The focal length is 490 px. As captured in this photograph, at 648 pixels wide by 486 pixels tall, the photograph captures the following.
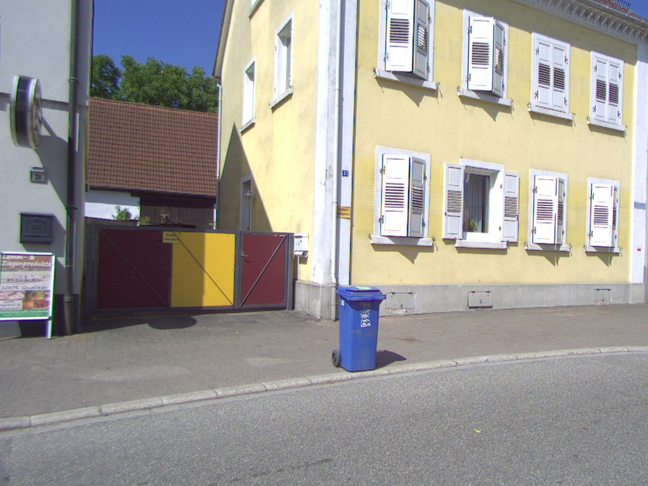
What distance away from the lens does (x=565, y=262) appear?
38.3 feet

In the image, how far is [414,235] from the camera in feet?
32.3

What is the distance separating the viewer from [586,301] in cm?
1184

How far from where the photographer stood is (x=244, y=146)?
1403 centimetres

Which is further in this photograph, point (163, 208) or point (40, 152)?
point (163, 208)

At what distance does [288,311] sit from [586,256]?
25.8 feet

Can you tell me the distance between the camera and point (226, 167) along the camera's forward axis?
16.1 metres

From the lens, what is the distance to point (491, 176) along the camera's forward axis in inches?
427

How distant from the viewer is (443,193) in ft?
33.1

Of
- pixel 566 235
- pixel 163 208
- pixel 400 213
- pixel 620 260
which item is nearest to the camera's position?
pixel 400 213

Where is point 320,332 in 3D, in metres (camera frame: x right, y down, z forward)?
(-0.05, 1.35, 7.66)

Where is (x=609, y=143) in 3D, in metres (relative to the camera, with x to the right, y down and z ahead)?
(7.52, -2.52, 12.35)

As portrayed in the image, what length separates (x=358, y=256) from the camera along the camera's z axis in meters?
9.36

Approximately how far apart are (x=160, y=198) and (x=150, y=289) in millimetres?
19990

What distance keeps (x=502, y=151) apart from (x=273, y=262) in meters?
5.61

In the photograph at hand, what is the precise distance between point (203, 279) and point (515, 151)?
7341mm

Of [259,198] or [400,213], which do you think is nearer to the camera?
[400,213]

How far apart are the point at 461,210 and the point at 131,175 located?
2166 centimetres

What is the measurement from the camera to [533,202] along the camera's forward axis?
11174 millimetres

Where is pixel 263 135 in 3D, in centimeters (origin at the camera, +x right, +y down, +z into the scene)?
(-147, -257, 1243)

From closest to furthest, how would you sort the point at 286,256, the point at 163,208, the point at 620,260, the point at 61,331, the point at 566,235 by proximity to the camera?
the point at 61,331 → the point at 286,256 → the point at 566,235 → the point at 620,260 → the point at 163,208

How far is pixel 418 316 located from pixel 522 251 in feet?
11.4

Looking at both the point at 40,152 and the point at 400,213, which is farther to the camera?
the point at 400,213
